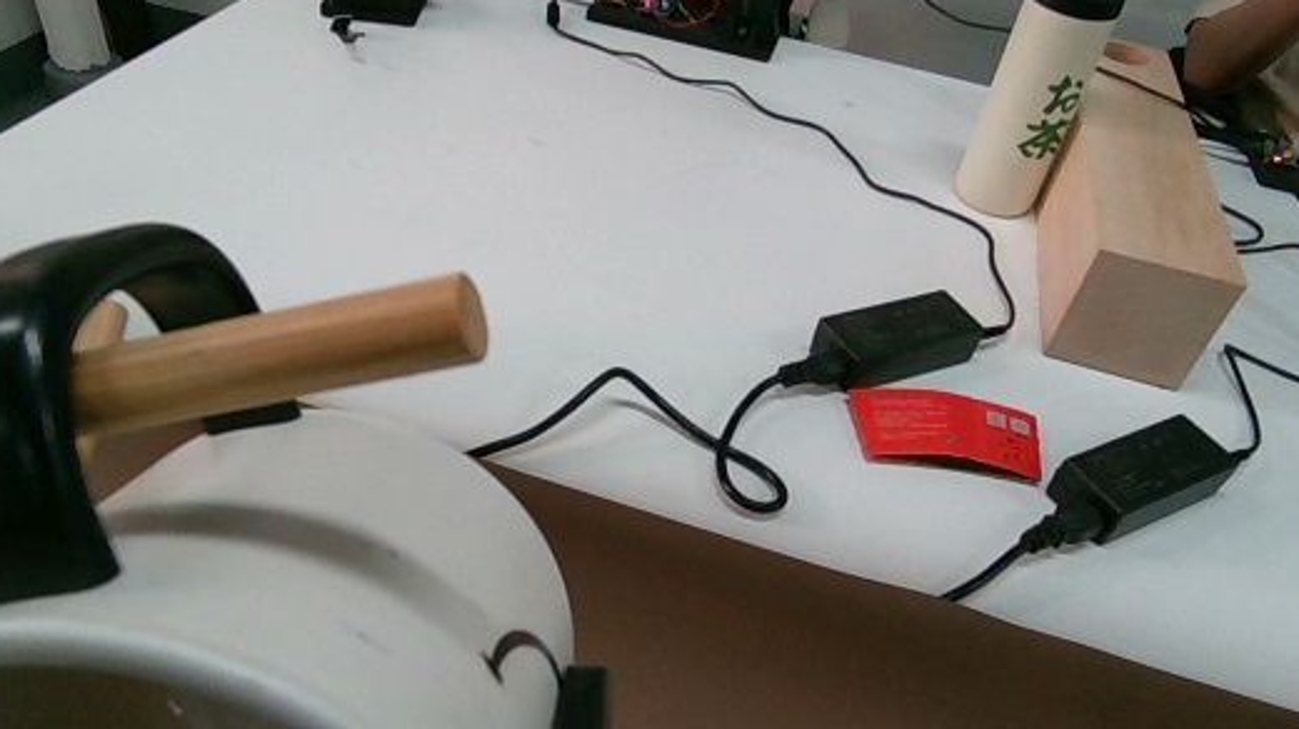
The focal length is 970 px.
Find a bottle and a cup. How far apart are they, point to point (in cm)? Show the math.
Bottle: at (1045, 73), depth ≈ 73.3 cm
Cup: at (258, 572), depth ≈ 10.8 cm
Offset across the image ≈ 44.0 cm
Depth offset = 73.3 − 10.8 = 62.5 cm
Straight-line distance = √(offset across the image² + depth offset²) = √(44.0² + 62.5²) = 76.4 cm
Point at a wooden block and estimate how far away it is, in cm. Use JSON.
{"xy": [1132, 225], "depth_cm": 64.3}
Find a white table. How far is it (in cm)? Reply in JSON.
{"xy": [555, 176], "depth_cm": 76.9}
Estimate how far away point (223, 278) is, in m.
0.136
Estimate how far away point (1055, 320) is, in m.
0.670
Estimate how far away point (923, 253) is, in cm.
75.1
